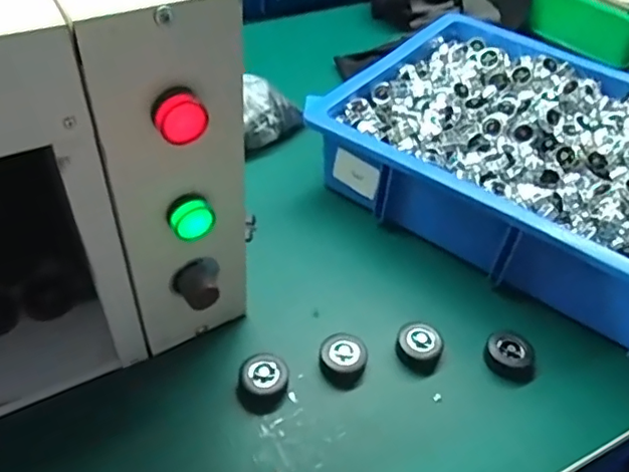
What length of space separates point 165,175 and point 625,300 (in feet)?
1.166

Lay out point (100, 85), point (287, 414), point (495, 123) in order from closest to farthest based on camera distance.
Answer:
1. point (100, 85)
2. point (287, 414)
3. point (495, 123)

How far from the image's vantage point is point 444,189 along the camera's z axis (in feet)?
1.597

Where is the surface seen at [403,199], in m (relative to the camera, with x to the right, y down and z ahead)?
(0.082, -0.034, 0.529)

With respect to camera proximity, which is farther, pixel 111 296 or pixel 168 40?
pixel 111 296

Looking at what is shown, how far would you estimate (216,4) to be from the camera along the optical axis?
0.954 feet

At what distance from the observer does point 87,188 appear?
1.061 feet

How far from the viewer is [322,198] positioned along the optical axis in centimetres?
60.0

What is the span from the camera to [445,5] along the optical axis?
2.721 feet

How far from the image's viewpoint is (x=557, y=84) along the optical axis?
58.7 cm

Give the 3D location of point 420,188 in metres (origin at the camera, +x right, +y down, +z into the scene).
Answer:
(0.093, -0.042, 0.505)

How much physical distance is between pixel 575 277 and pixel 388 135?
8.25 inches

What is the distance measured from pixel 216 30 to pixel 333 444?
0.291 m

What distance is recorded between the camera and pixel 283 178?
2.003 feet

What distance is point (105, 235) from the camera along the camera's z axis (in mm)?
351

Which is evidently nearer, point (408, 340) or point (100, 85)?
point (100, 85)

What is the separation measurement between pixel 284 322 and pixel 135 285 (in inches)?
5.58

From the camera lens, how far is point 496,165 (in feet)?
1.700

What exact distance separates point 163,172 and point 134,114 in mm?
43

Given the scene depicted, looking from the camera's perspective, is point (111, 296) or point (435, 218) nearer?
point (111, 296)

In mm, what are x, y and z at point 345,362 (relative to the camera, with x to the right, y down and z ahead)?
(24, 99, 452)

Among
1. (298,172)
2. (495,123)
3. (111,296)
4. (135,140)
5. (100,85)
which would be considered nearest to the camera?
(100,85)

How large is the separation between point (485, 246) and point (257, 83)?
0.990 feet
